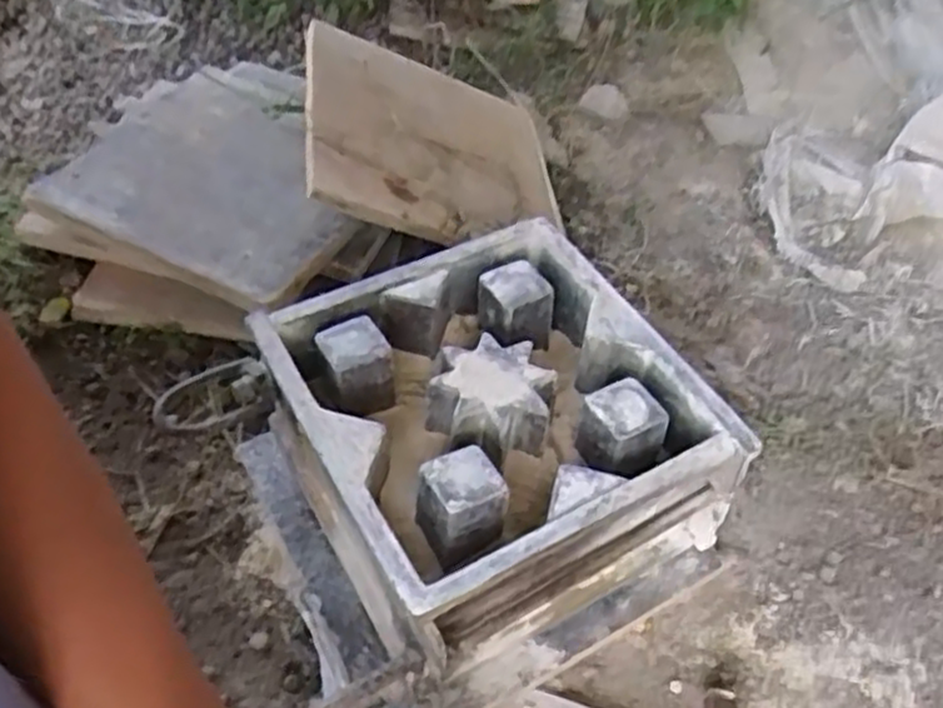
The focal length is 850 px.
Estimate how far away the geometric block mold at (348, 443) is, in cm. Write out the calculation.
Endpoints: (331, 547), (726, 402)
Physical size: about 26.6 cm
Apparent size = sqrt((726 - 331)^2 + (547 - 402)^2) = 421 px
Depth = focal length * physical size / apparent size = 850 * 26.6 / 421 = 53.7 cm
